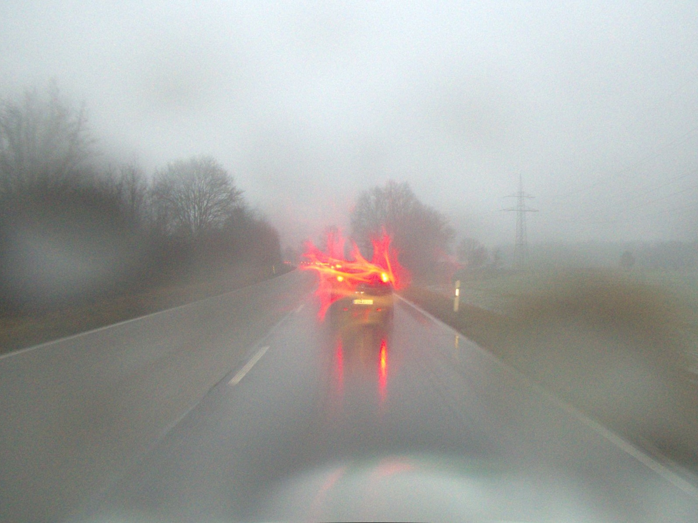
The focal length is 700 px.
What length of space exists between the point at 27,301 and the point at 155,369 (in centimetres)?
1442

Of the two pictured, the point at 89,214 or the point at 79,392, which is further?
the point at 89,214

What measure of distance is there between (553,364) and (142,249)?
31905 millimetres

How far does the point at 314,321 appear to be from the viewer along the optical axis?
1748 centimetres

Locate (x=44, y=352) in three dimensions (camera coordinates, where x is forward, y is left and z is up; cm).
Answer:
(1199, 511, -146)

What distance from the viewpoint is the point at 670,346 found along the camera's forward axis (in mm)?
35532

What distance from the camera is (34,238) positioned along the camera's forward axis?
28.3 metres

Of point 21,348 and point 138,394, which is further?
point 21,348

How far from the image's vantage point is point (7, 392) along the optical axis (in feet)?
26.8

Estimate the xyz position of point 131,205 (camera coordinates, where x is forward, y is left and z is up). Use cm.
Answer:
(4517, 1380, 342)

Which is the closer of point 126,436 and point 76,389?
point 126,436

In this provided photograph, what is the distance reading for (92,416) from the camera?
7.05 meters

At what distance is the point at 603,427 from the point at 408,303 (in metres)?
10.7

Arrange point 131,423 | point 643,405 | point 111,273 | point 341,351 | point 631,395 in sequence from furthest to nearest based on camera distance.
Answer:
point 111,273, point 341,351, point 631,395, point 643,405, point 131,423

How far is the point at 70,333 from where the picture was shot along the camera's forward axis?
14228 millimetres

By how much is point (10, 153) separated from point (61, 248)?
613 cm

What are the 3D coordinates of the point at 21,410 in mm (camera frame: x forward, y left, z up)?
(7216, 3303, -1434)

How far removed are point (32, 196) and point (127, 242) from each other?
405 inches

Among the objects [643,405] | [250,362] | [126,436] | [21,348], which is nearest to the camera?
[126,436]

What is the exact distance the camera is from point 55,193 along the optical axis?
3025cm

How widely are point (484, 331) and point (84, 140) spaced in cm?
2148

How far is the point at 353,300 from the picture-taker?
57.3 feet

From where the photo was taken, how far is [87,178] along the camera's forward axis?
95.2ft
